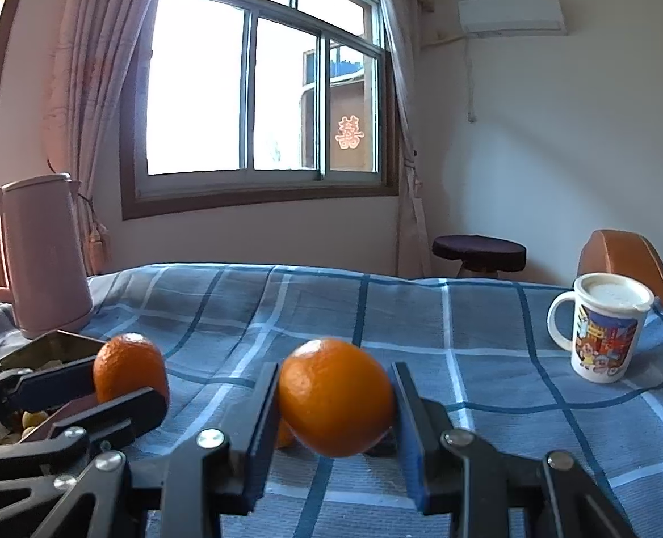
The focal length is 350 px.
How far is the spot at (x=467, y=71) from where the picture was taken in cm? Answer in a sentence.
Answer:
The depth is 218.6 centimetres.
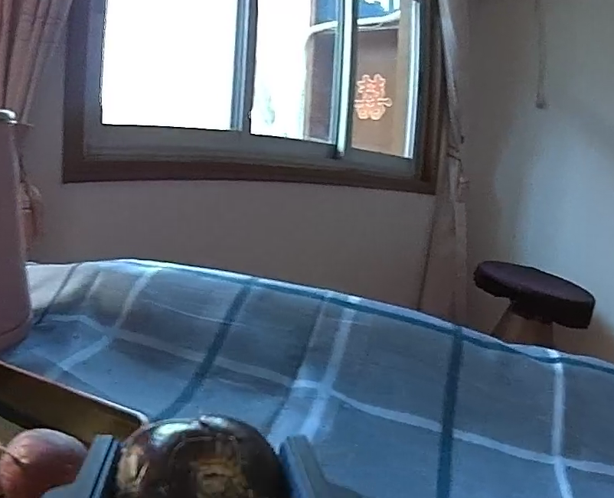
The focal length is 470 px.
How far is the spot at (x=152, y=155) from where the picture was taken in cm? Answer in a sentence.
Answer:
The depth is 128.6 centimetres.
